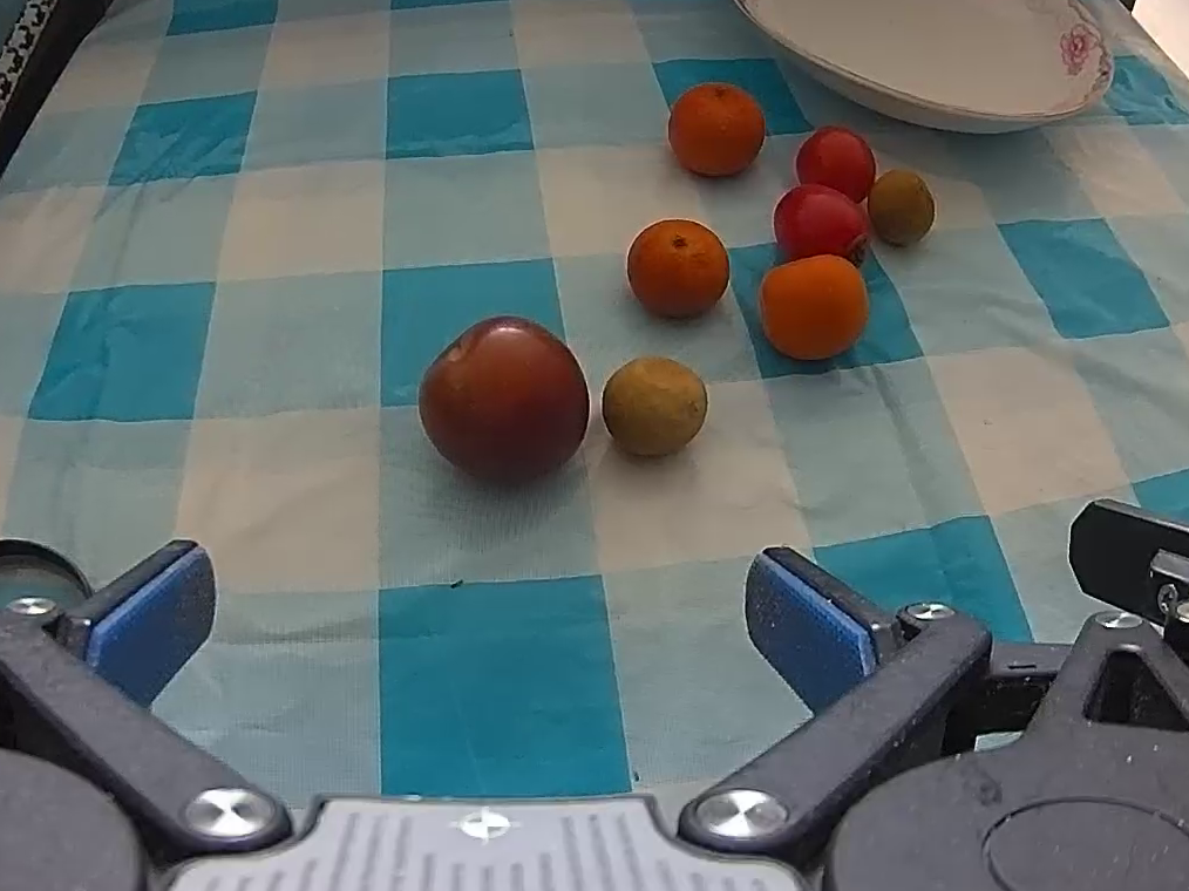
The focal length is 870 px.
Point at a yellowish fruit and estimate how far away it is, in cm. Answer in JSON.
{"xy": [652, 405], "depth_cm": 22.1}
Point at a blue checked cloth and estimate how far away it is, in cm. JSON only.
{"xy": [475, 662], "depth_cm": 19.7}
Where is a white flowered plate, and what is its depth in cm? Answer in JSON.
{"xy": [922, 31], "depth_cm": 34.6}
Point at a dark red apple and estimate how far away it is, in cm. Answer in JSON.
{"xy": [503, 399], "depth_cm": 20.8}
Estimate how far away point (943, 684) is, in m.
0.075
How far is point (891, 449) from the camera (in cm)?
22.6
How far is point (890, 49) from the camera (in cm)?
33.8
